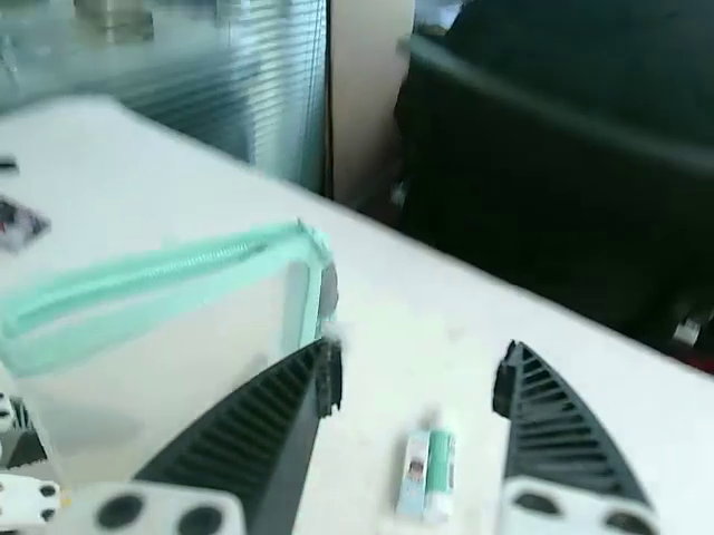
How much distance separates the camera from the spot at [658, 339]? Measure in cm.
Around 75.5 centimeters.
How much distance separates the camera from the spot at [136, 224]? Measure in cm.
Around 52.4 centimeters.
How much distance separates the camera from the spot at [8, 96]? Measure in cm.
Around 66.5 centimeters.
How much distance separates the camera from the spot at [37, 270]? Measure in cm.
Around 45.1 centimeters.
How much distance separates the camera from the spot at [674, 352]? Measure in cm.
Around 77.7 centimeters.
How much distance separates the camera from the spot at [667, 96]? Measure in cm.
Around 58.9 centimeters.
